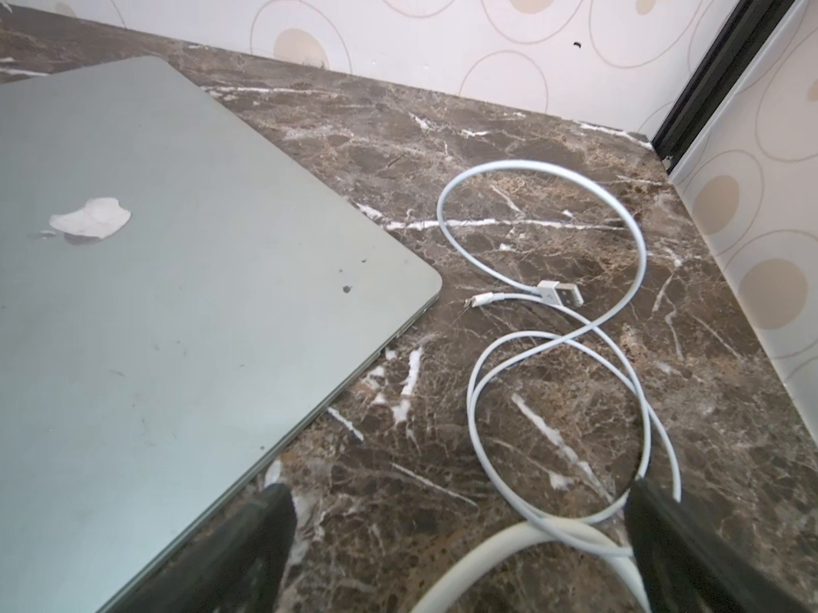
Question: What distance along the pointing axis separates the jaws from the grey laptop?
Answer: 6.2 cm

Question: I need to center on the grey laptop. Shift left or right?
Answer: Left

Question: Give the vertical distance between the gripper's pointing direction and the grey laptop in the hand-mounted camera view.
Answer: Up 0.6 cm

